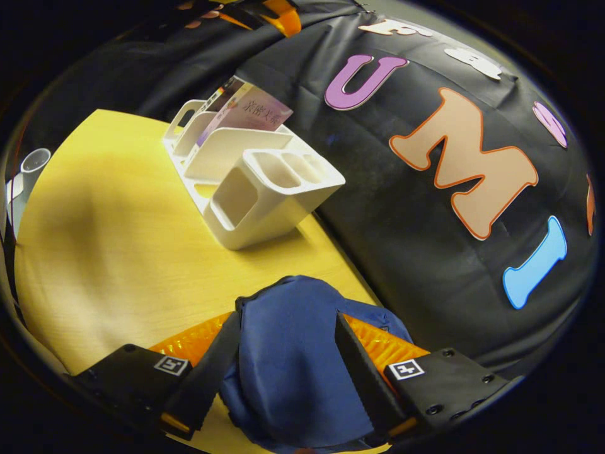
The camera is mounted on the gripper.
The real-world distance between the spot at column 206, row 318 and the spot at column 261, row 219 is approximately 166 mm.
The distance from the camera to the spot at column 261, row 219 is 278 mm.
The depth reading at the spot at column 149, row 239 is 209 mm.
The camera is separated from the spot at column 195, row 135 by 331 mm.
